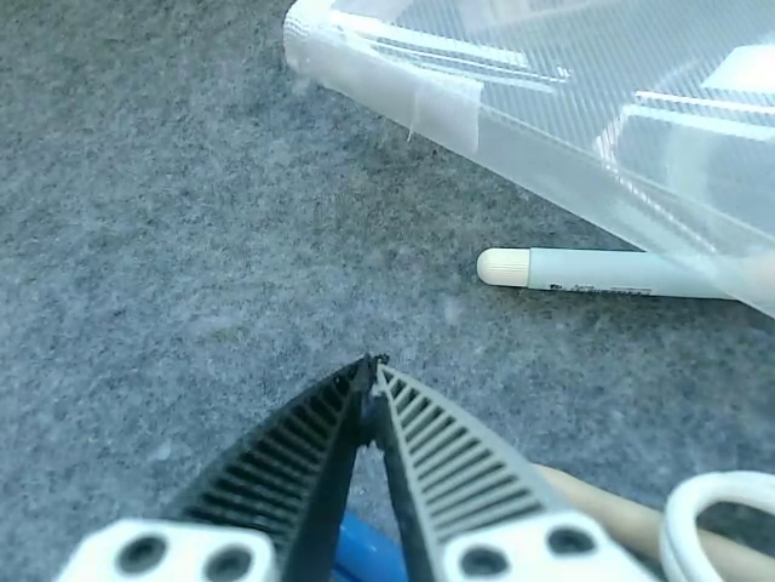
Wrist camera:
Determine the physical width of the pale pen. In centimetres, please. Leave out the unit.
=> 1.3
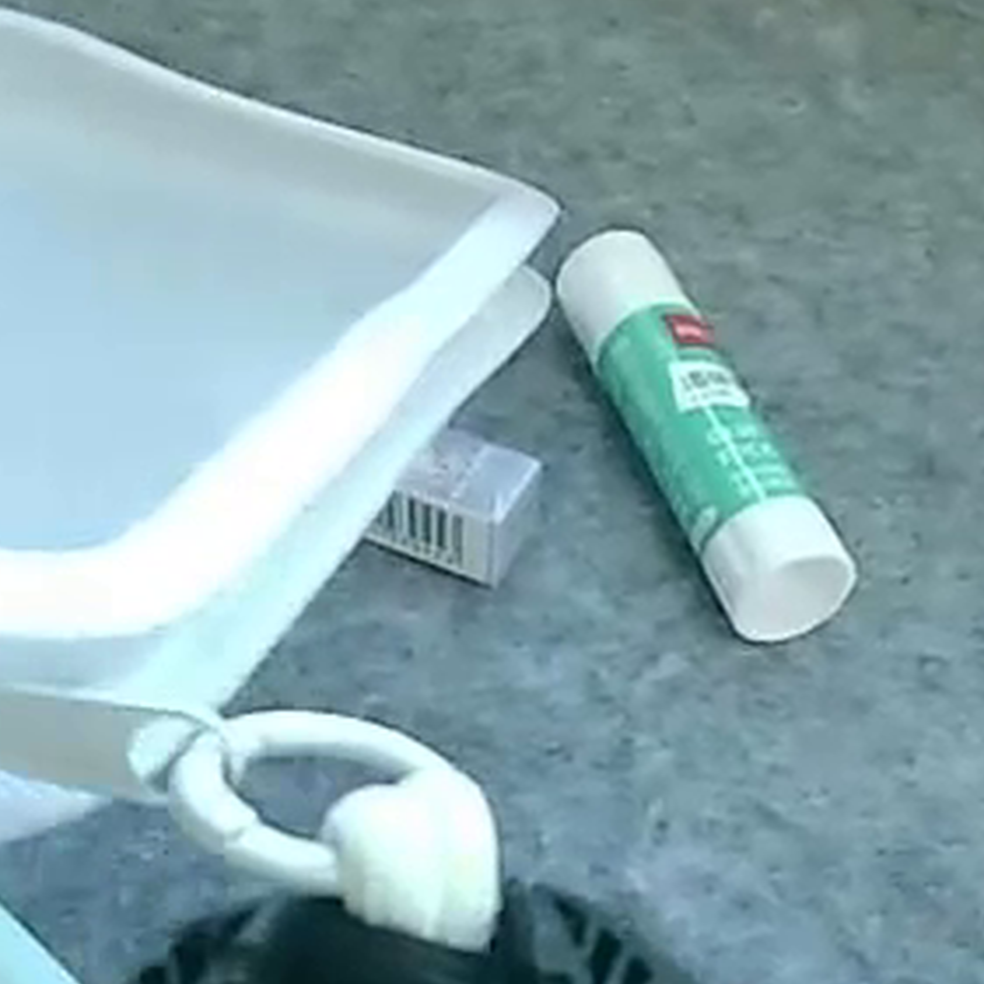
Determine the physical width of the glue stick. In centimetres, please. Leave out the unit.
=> 1.9
